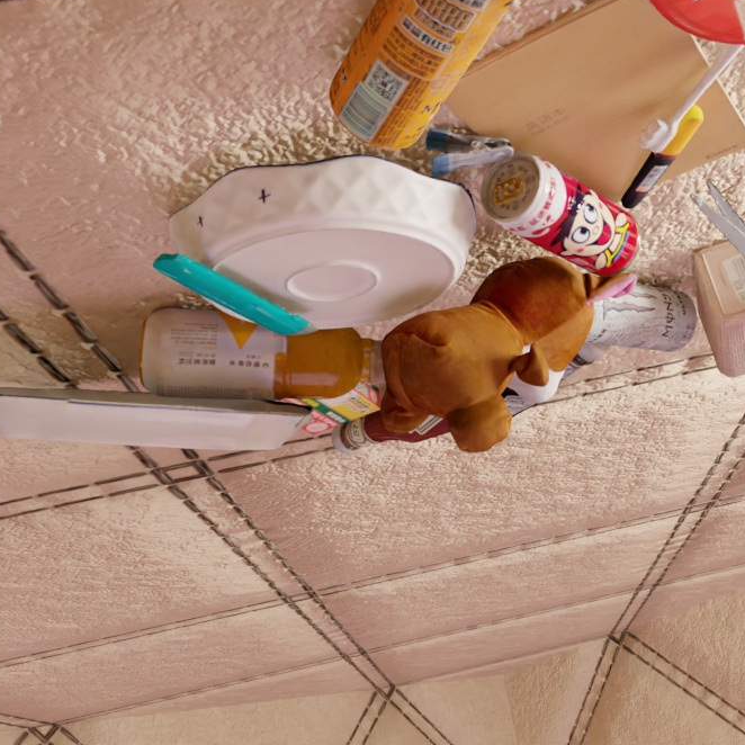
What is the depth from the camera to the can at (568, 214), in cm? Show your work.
Opposite edges: (484, 175), (635, 256)
True size parallel to the image plane ≈ 12.1 cm
Size in pixels = sqrt((635 - 484)^2 + (256 - 175)^2) = 171 px
Focal length ≈ 1030 px
Distance = focal length * true size / size in pixels = 1030 * 12.1 / 171 = 72.9 cm
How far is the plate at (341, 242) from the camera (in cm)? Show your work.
Opposite edges: (174, 250), (475, 228)
True size parallel to the image plane ≈ 20.6 cm
Size in pixels = sqrt((475 - 174)^2 + (250 - 228)^2) = 302 px
Distance = focal length * true size / size in pixels = 1030 * 20.6 / 302 = 70.3 cm
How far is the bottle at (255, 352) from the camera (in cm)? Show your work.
Opposite edges: (141, 352), (375, 361)
True size parallel to the image plane ≈ 18.1 cm
Size in pixels = sqrt((375 - 141)^2 + (361 - 352)^2) = 234 px
Distance = focal length * true size / size in pixels = 1030 * 18.1 / 234 = 79.7 cm
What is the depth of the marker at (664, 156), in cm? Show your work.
Opposite edges: (701, 108), (622, 206)
True size parallel to the image plane ≈ 8.8 cm
Size in pixels = sqrt((701 - 622)^2 + (206 - 108)^2) = 126 px
Distance = focal length * true size / size in pixels = 1030 * 8.8 / 126 = 71.9 cm
